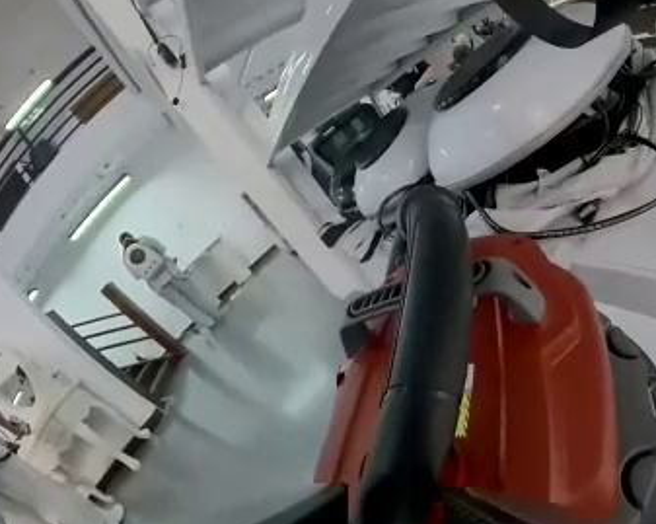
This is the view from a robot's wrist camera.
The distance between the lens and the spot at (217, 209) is 4.4 meters.
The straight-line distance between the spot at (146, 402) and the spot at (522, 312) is 2.9 meters.
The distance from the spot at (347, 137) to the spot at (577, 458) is 1.7 meters.
